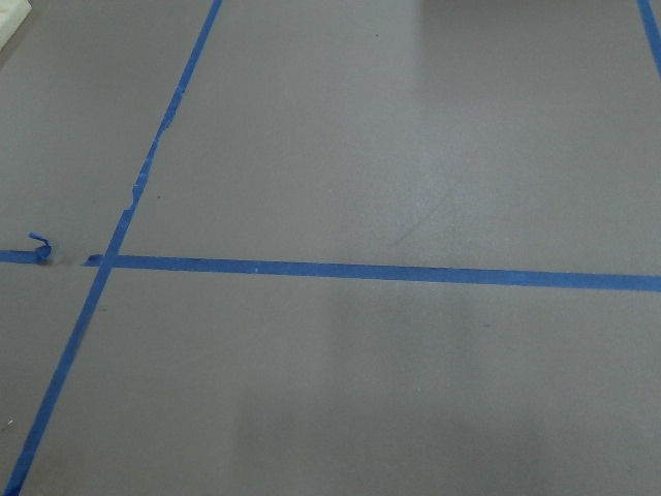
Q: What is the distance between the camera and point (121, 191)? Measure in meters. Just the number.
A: 0.382
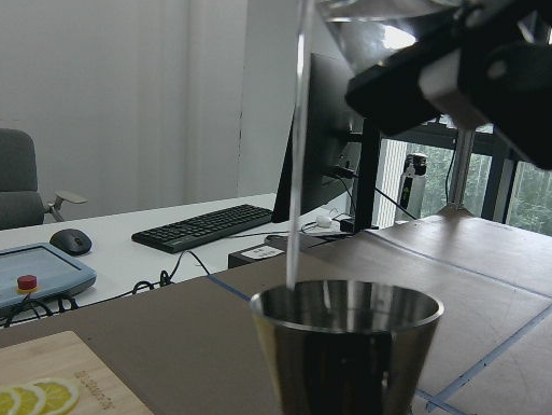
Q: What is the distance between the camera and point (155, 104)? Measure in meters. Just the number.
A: 2.699
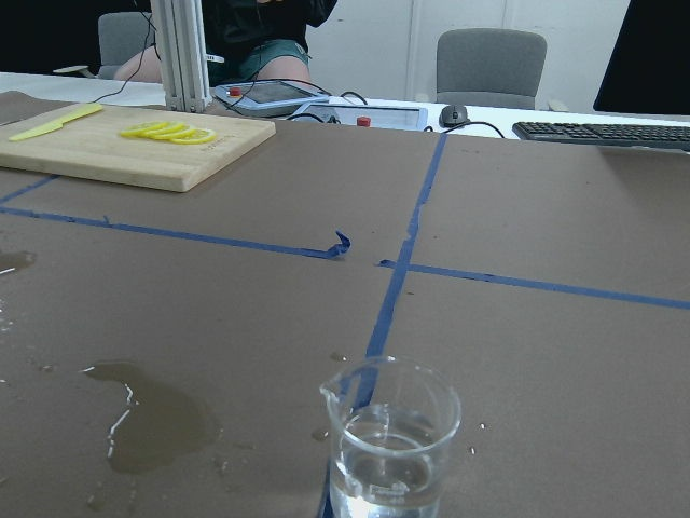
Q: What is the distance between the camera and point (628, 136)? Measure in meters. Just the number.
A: 1.054
